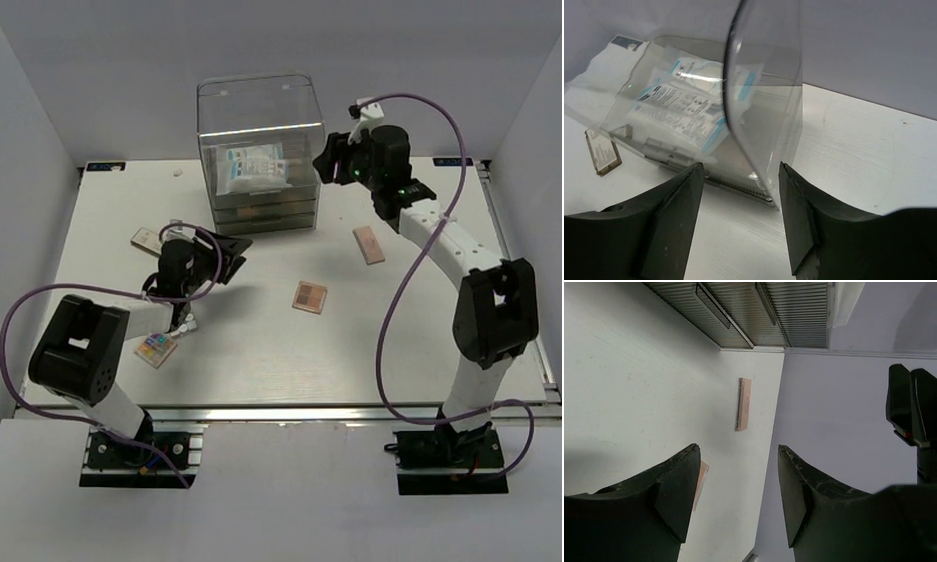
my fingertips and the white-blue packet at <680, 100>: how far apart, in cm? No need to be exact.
17 centimetres
